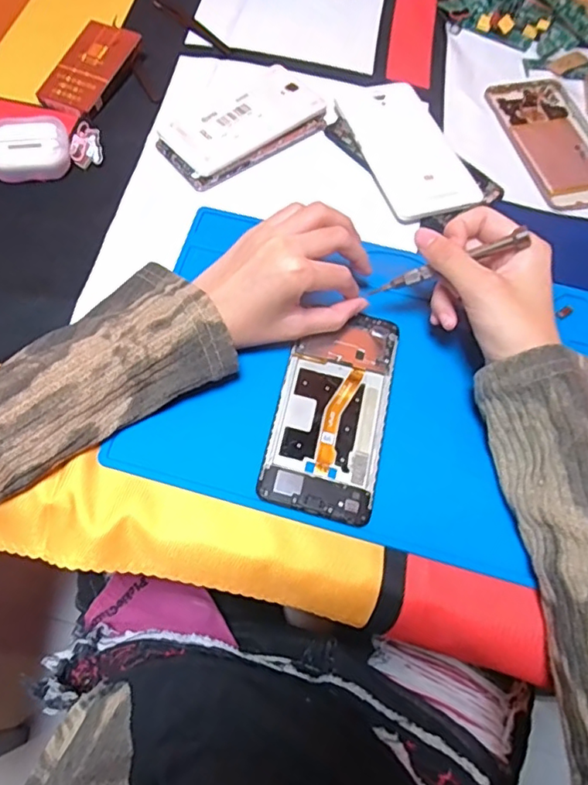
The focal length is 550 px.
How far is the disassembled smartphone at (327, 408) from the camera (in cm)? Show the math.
Edges: (360, 315), (310, 514)
True span parallel to the image plane ≈ 13.7 cm
Span in pixels = √((360 − 310)² + (514 − 315)²) = 205 px
Depth = focal length × true span / span in pixels = 550 × 13.7 / 205 = 36.8 cm
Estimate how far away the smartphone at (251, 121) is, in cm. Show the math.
Edges: (168, 162), (312, 88)
True span parallel to the image plane ≈ 14.3 cm
Span in pixels = √((312 − 168)² + (162 − 88)²) = 162 px
Depth = focal length × true span / span in pixels = 550 × 14.3 / 162 = 48.5 cm
